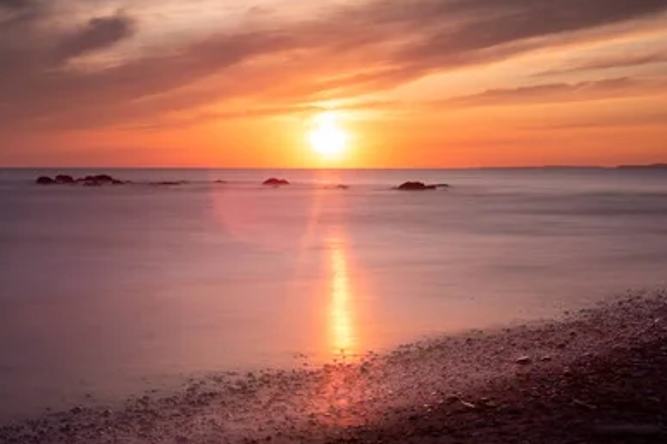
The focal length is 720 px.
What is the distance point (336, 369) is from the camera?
13.3 meters

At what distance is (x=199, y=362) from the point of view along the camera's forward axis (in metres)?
13.9

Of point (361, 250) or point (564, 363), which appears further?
point (361, 250)

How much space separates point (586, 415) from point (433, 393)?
2721 mm

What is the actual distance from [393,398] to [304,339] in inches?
199

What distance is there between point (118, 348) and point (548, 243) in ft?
94.9

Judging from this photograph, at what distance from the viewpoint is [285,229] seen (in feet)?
159

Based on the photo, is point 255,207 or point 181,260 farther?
point 255,207

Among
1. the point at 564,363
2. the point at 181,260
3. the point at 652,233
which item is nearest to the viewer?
the point at 564,363

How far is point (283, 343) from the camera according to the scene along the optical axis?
50.9 feet

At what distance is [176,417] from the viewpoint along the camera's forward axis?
10514 mm

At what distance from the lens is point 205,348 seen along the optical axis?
1503 centimetres

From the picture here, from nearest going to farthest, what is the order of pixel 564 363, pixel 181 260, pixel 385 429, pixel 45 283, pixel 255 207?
pixel 385 429 < pixel 564 363 < pixel 45 283 < pixel 181 260 < pixel 255 207

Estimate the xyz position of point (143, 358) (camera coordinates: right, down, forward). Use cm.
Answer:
(-378, 272, 1424)

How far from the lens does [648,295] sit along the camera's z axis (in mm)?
21249

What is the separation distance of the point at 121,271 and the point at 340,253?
1072 centimetres

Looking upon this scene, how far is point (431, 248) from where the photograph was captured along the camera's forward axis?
3672 cm

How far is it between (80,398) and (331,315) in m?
8.30

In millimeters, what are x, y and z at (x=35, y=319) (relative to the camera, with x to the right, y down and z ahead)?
(-7805, 2557, 18483)

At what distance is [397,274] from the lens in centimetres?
2726

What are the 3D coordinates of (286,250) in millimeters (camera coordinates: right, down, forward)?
(-2339, 1407, 35769)

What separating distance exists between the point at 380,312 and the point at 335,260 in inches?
489

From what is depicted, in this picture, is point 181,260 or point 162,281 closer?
point 162,281
